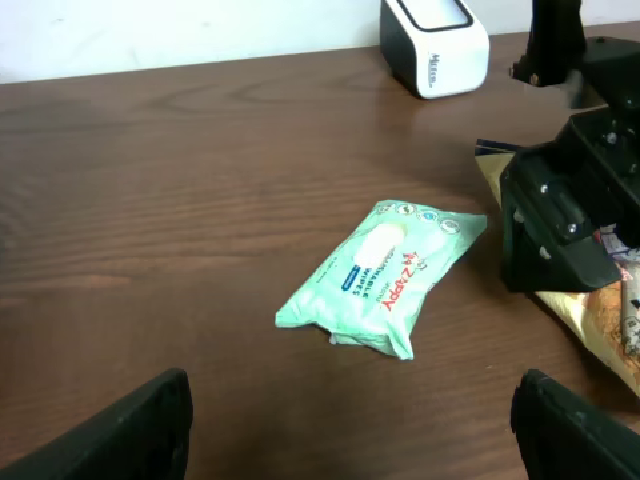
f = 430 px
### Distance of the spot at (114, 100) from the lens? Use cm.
It's 48 cm away.

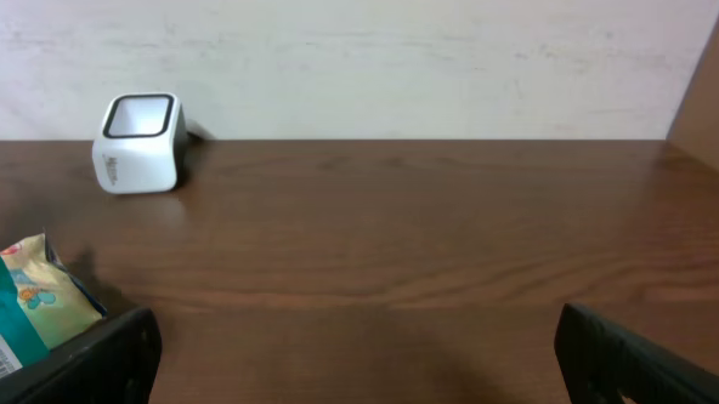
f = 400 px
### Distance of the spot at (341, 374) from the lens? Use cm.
It's 27 cm away.

